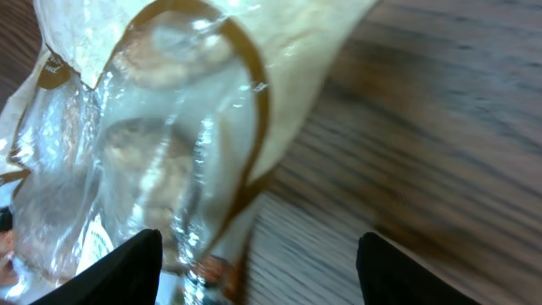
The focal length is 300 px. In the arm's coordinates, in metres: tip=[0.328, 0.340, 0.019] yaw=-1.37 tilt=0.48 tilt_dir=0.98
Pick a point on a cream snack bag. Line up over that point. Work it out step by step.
Cream snack bag: pixel (150, 121)
Where the gripper would land: (284, 217)
Gap right in the picture: about -0.053 m
Gap up in the picture: about 0.037 m
Picture right, in the arm's axes = (cos(yaw), sin(yaw)) = (cos(-1.37), sin(-1.37)) = (0.199, -0.980)
Picture up, in the arm's axes = (-sin(yaw), cos(yaw)) = (0.980, 0.199)
Move = gap right * picture right + gap up * picture up = -0.053 * (0.199, -0.980) + 0.037 * (0.980, 0.199) = (0.026, 0.059) m
New position = tip + move = (0.328, 0.340) + (0.026, 0.059) = (0.354, 0.399) m
Distance to move = sqrt(0.026^2 + 0.059^2) = 0.064 m
Lined up before the move (within 0.02 m)? 0.064 >= 0.02, so no
